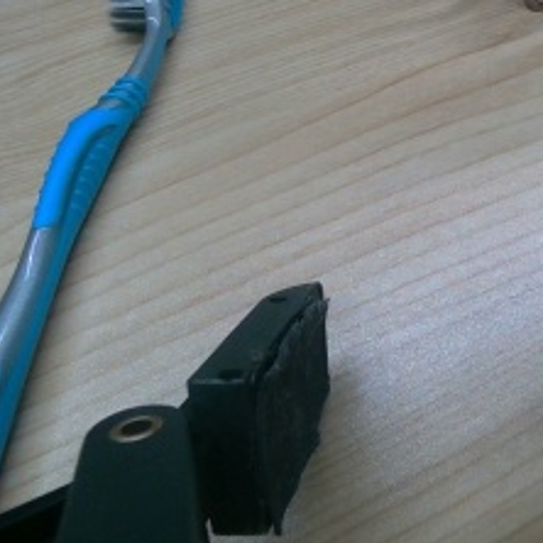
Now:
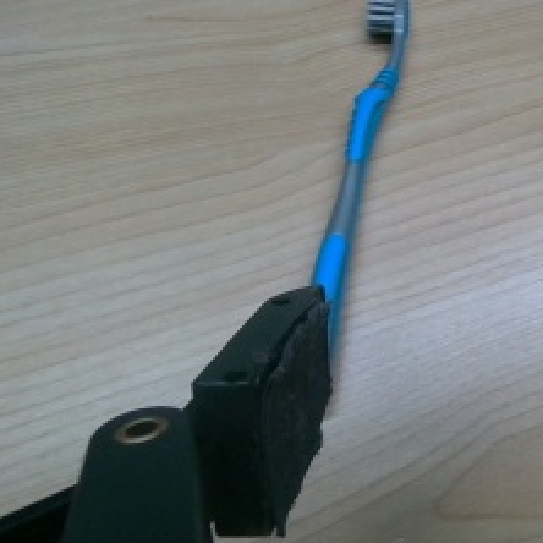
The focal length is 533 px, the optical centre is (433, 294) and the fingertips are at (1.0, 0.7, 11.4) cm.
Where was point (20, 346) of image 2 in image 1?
out of view
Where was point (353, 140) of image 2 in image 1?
[44, 196]
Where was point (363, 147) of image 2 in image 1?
[59, 205]
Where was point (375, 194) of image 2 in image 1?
[94, 269]
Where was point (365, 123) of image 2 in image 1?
[67, 167]
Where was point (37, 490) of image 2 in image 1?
out of view
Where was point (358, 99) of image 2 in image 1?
[69, 129]
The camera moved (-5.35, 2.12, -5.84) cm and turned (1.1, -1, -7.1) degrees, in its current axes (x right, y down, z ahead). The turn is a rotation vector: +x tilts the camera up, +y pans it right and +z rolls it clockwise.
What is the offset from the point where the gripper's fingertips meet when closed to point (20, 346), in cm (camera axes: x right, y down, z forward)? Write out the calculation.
In image 1: out of view, so can't triangulate
Depth by eye ≈ 14.4 cm
Right of the camera = (x - centre x) * depth / focal length = (20 - 433) * 14.4 / 533 = -11.2 cm
Down from the camera = (y - centre y) * depth / focal length = (346 - 294) * 14.4 / 533 = 1.4 cm
Offset = (right, down, depth) - fingertips = (-11.2, 1.4, 14.4) - (1.0, 0.7, 11.4) = (-12.2, 0.7, 3.0) cm
If I closed now, would that point be between the fingertips? no
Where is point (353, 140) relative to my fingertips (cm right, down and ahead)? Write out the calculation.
In image 1: (44, 196)
Lens distortion: small
With the camera's turn undone = (44, 196) rotated by (-1.1, 1, 7.1) degrees = (74, 162)
Shift in x = 74 - 353 = -279 px
Pixels from centre = 74 - 433 = -359 px
Depth = (focal length * move right - pixels from centre * move ahead) / shift = (533 * (-5.35) - (-359) * (-5.84)) / (-279) = (-2851.55 - 2096.56) / (-279) = -4948.11 / (-279) = 17.7 cm
Right of the camera = (x - centre x) * depth / focal length = (353 - 433) * 17.7 / 533 = -2.7 cm
Down from the camera = (y - centre y) * depth / focal length = (140 - 294) * 17.7 / 533 = -5.1 cm
Offset = (right, down, depth) - fingertips = (-2.7, -5.1, 17.7) - (1.0, 0.7, 11.4) = (-3.7, -5.8, 6.3) cm
If I closed now, would that point be between the fingertips? no
